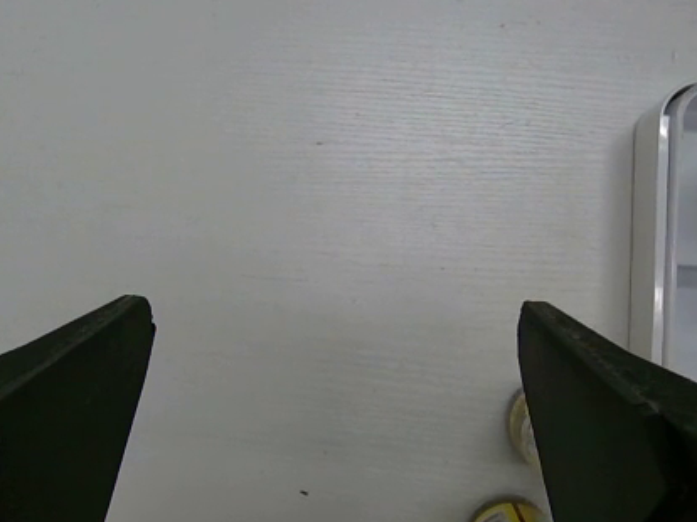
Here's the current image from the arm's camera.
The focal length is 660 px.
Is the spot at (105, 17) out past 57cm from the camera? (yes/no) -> no
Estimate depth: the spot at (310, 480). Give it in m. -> 0.347
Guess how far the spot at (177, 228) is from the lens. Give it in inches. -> 14.2
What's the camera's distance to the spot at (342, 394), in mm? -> 347
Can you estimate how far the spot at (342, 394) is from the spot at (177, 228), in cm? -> 12.6
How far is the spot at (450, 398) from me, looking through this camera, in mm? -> 342
